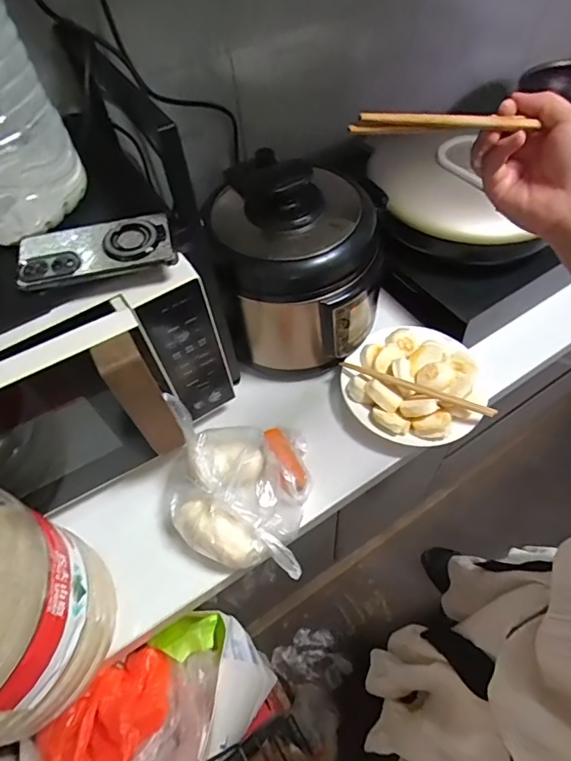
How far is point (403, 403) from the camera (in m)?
0.708
